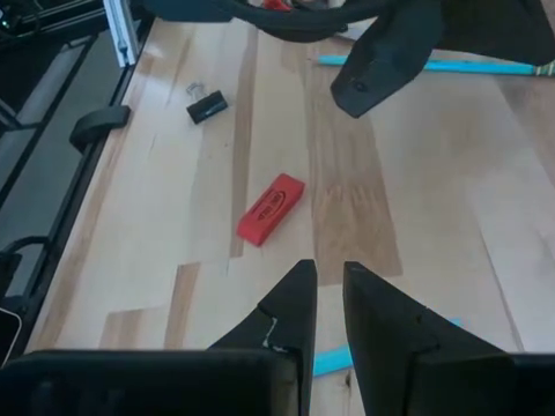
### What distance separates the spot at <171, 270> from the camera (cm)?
23.8 centimeters

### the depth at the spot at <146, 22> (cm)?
47.0 centimeters

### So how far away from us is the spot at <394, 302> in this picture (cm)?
7.7 centimeters

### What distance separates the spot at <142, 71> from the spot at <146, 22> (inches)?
4.2 inches

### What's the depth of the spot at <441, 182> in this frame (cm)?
21.7 centimeters

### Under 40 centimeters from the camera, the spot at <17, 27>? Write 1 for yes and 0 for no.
0

